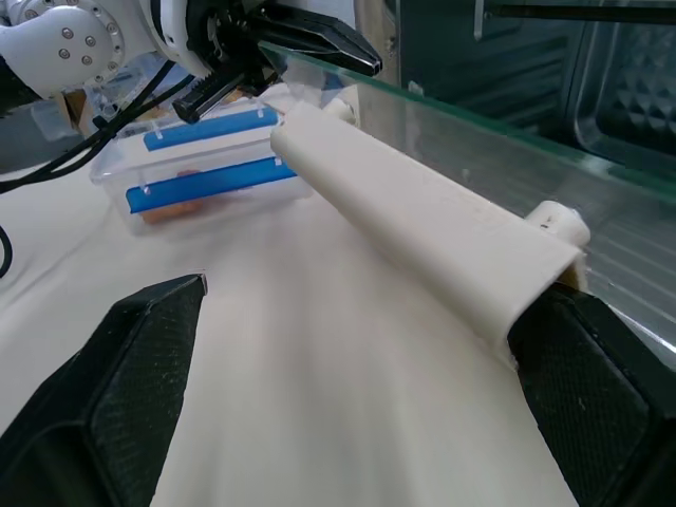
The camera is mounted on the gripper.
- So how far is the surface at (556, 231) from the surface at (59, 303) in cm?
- about 33.0 centimeters
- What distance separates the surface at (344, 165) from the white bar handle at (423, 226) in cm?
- about 3.5 centimeters
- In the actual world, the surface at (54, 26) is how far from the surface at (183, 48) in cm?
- about 7.7 centimeters
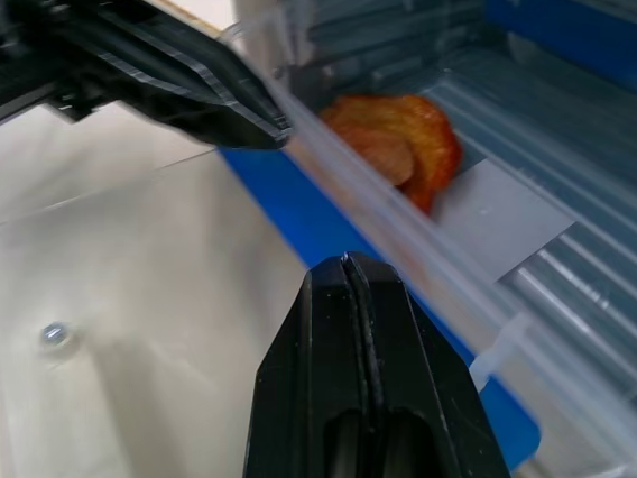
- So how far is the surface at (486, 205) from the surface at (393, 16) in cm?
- about 10.6 centimeters
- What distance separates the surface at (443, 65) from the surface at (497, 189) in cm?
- about 9.3 centimeters
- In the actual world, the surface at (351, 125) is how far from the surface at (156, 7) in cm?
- about 10.6 centimeters
